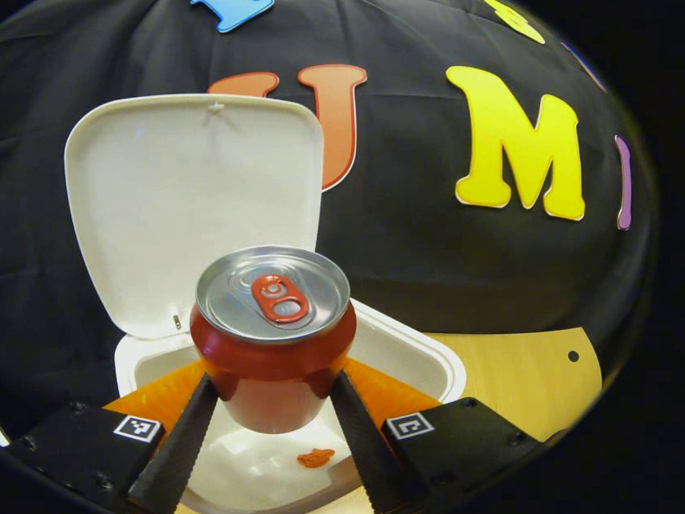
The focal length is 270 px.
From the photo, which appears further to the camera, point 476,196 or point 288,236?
point 476,196

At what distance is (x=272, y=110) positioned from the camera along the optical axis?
0.15 metres

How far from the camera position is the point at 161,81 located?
0.34 m

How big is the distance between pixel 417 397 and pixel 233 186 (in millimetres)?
174

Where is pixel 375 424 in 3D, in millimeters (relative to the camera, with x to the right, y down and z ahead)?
(17, 69, 78)

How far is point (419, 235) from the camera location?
44.3cm

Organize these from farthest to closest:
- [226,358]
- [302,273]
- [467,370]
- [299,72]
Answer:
[467,370] → [299,72] → [302,273] → [226,358]

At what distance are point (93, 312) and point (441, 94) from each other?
2.968 feet

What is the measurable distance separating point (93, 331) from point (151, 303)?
1.853 ft

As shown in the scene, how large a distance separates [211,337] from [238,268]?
32 mm

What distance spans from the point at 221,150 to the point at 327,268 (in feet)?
0.37

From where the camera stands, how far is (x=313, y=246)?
0.799 feet

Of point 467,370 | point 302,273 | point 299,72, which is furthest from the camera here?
point 467,370

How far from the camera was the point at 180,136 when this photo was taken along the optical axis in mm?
113

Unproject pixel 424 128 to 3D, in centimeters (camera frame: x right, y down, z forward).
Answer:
(15.1, -23.7, 37.4)

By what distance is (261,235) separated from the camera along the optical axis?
19.0 centimetres

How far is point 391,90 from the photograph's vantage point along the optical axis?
0.35m

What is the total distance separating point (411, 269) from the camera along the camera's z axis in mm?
470

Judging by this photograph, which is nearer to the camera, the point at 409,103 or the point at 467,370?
the point at 409,103

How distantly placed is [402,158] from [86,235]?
42.7 cm

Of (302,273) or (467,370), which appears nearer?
(302,273)

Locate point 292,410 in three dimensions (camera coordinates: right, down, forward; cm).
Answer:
(-1.8, 8.2, 10.1)

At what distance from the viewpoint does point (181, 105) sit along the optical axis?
0.10m
